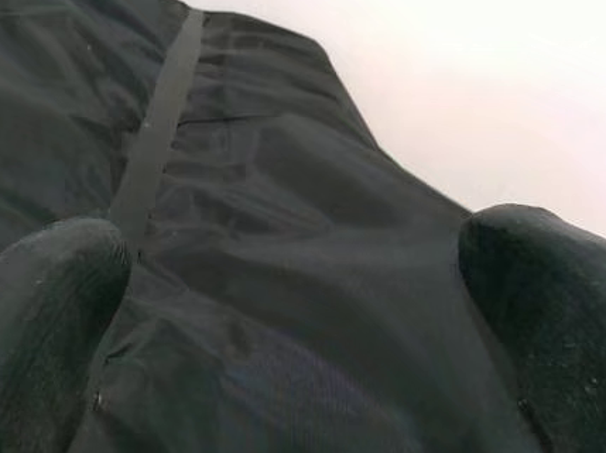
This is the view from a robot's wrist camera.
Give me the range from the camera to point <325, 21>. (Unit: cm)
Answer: 54.2
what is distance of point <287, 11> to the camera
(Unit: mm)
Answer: 535
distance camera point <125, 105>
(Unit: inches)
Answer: 11.5
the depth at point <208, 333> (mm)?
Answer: 154
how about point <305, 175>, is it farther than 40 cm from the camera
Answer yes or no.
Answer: No
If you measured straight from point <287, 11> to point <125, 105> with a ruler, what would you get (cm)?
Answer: 29.4
